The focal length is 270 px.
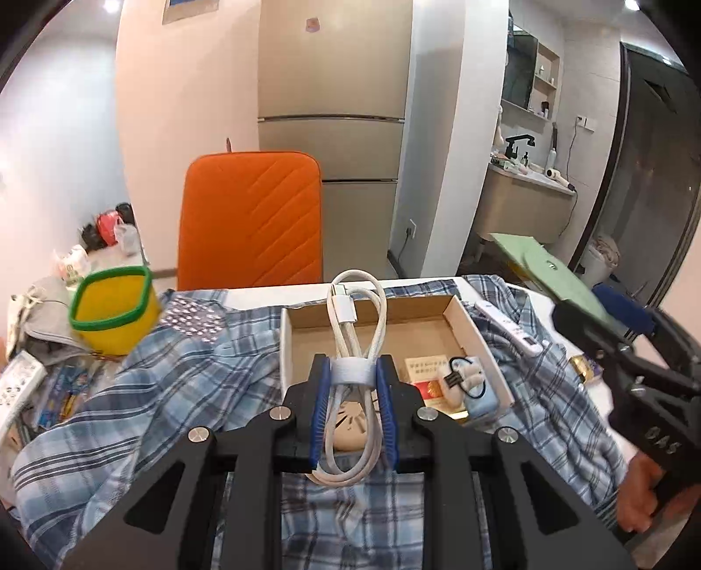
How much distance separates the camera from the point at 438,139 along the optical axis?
1.043 metres

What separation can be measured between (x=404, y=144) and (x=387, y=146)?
0.617 meters

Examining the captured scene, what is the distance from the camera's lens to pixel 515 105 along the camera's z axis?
3.699 ft

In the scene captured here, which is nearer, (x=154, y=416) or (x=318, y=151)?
(x=154, y=416)

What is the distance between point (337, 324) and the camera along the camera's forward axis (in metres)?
0.140

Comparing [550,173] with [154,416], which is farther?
[550,173]

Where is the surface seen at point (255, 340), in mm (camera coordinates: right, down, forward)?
(-122, 63, 334)

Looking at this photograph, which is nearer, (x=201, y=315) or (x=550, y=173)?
(x=201, y=315)

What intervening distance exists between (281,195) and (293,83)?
0.502 metres

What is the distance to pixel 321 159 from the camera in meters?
0.862

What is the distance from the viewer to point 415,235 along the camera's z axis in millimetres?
1423

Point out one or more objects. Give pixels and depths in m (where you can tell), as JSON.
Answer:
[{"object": "cardboard box", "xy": [460, 320], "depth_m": 0.350}, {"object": "plaid cloth", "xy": [175, 395], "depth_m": 0.222}, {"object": "coiled white cable", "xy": [357, 325]}]

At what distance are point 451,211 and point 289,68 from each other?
0.935m

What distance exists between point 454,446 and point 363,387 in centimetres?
6.0

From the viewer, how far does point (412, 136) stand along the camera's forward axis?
1.263 m

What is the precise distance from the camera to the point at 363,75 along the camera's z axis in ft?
2.234

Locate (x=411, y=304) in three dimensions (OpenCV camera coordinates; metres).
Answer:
(0.085, 0.016, 0.363)

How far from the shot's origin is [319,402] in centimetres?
8.4
